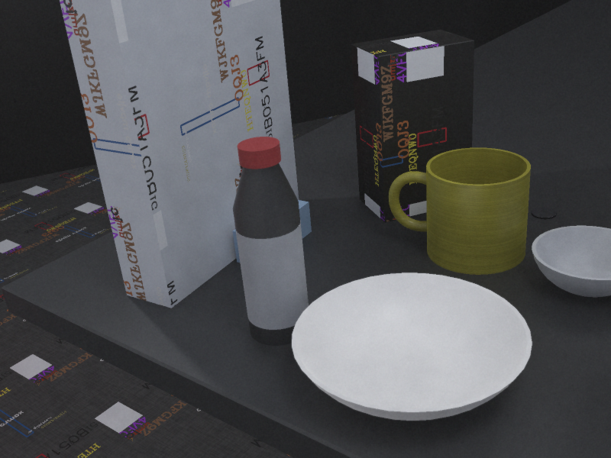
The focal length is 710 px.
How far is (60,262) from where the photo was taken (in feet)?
2.321

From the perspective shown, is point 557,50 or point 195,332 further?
point 557,50

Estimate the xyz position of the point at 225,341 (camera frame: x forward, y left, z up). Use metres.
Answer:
(0.562, 0.063, -0.089)

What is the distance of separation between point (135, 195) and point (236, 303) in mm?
125

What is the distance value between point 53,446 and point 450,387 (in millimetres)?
1118

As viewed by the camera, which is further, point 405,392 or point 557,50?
point 557,50

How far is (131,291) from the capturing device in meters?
0.632

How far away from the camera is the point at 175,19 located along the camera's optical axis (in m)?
0.557

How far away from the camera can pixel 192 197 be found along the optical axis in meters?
0.611

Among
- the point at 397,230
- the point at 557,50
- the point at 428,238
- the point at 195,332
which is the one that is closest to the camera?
the point at 195,332

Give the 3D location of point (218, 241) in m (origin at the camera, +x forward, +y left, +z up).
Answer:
(0.653, 0.080, -0.012)

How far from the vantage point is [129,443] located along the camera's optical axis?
54.08 inches

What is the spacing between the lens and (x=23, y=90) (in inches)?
102.13

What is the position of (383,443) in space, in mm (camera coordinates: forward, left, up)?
(448, -49, -135)

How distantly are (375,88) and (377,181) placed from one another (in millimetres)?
97

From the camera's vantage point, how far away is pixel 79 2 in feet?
1.689

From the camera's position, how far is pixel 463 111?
2.307 feet

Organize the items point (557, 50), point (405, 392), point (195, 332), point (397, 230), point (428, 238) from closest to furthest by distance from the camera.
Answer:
point (405, 392)
point (195, 332)
point (428, 238)
point (397, 230)
point (557, 50)

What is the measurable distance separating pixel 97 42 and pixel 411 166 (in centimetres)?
32.6

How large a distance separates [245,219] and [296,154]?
427 mm

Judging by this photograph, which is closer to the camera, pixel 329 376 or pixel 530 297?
pixel 329 376

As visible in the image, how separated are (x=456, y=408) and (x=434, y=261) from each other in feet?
0.780

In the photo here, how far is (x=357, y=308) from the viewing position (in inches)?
21.70
